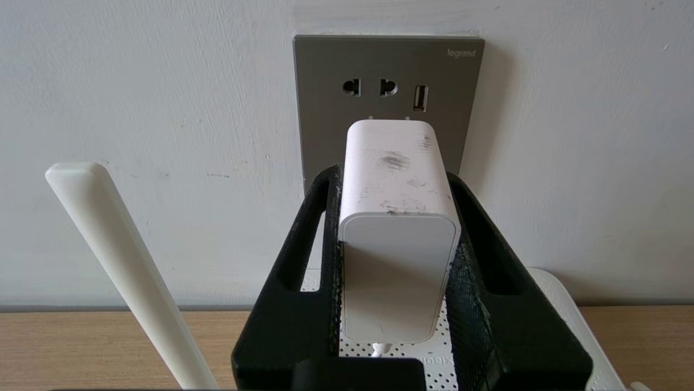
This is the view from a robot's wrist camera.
what is distance of the spot at (172, 217) to the camera
A) 0.486 m B) 0.230 m

B

Less than 0.048 m between the lens and the thin white stick antenna at (128, 277)?
A) Yes B) No

B

The flat white perforated router at (569, 307) — depth?
A) 0.053 m B) 0.222 m C) 0.109 m D) 0.026 m

B

Work out how far the small white cube-shaped adapter at (397, 237) is from the camera's viewpoint.
A) 0.047 m B) 0.024 m C) 0.012 m D) 0.092 m

D

Between the dark grey square wall socket at (332, 116) and the spot at (668, 352), how much farther out is the latter?
A) 0.030 m B) 0.047 m

B

